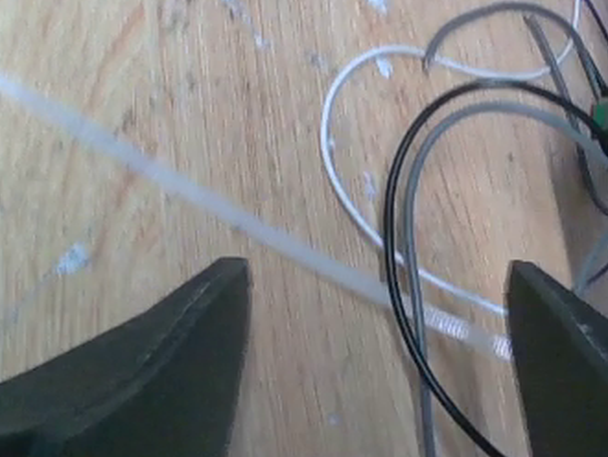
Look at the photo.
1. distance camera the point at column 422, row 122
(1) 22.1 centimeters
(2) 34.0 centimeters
1
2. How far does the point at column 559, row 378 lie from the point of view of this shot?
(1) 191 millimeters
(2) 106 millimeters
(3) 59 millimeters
2
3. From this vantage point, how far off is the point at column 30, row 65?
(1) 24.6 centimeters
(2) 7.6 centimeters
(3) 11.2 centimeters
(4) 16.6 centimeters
4
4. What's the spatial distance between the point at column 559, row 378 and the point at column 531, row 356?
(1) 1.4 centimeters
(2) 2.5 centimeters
2
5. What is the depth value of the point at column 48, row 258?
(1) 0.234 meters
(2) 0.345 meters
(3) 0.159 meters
3
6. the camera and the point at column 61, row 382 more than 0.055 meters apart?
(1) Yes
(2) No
1
